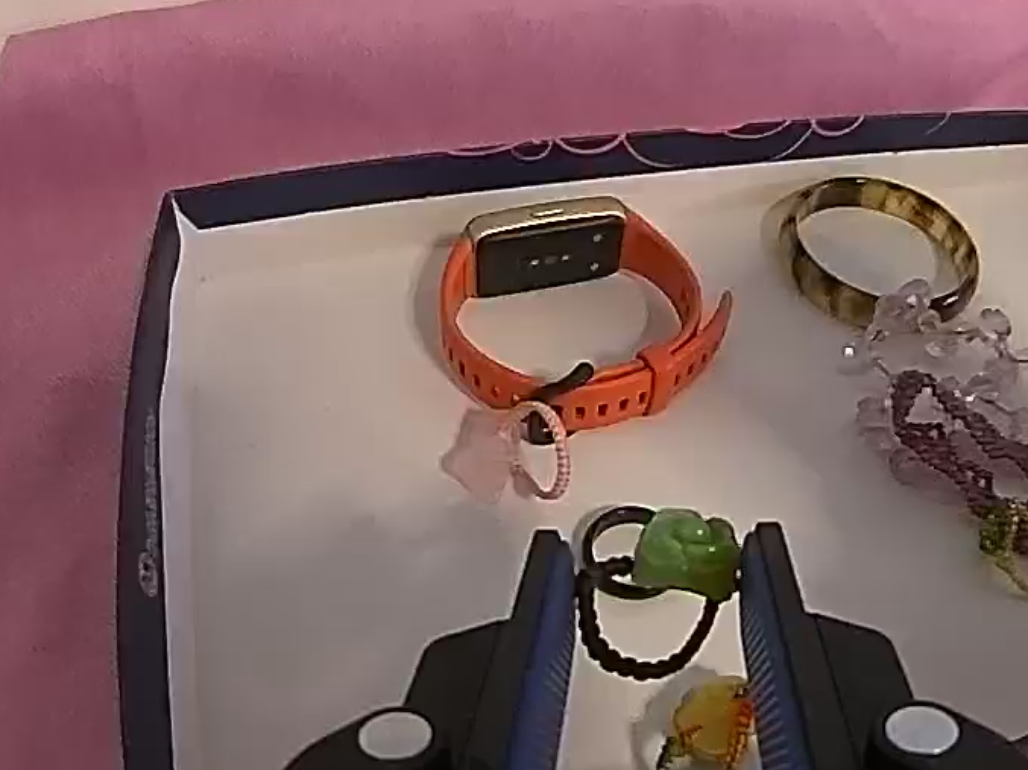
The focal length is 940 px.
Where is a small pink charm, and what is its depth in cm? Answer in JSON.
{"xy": [486, 460], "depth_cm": 20.4}
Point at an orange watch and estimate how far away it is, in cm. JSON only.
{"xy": [536, 248], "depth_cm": 24.0}
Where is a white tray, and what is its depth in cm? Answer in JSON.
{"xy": [301, 542], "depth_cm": 18.9}
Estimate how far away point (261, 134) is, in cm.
29.4
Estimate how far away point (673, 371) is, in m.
0.219
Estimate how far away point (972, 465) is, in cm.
21.7
